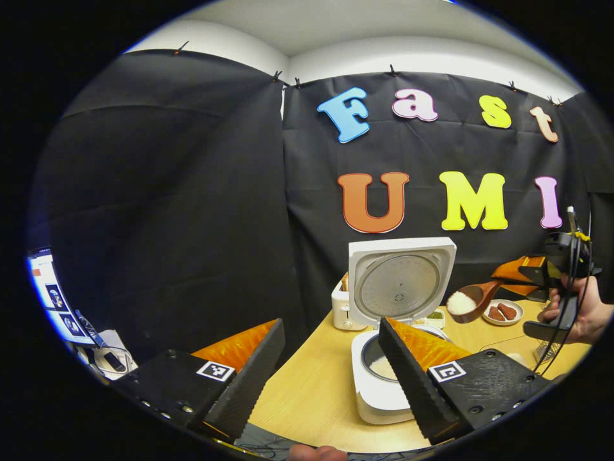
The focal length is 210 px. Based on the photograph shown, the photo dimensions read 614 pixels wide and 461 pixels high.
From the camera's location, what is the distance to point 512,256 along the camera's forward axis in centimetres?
54.7

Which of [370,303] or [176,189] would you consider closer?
[370,303]

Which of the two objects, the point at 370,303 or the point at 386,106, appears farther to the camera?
the point at 386,106

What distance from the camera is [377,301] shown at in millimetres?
402

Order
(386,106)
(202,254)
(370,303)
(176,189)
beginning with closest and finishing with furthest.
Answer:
(370,303)
(176,189)
(202,254)
(386,106)

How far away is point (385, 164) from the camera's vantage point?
2.599 feet

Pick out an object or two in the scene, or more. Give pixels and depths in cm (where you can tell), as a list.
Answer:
- rice cooker (389, 384): 23.3 cm
- wooden spoon (477, 296)
- worktop (314, 396)

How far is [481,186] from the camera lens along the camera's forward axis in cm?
60.8

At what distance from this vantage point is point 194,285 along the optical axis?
2.068 feet

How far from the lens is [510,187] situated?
0.531 m

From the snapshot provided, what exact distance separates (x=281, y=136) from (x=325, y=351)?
1.030 m

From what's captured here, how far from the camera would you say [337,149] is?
0.867 meters

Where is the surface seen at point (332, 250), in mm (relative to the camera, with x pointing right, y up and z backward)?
(116, -104, -917)

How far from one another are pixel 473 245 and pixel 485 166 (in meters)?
0.405

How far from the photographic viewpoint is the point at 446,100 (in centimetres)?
60.0

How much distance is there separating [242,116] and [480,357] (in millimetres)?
1006

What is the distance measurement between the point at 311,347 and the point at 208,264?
18.78 inches

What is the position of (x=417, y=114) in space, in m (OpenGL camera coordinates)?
(0.469, 0.602, -0.681)
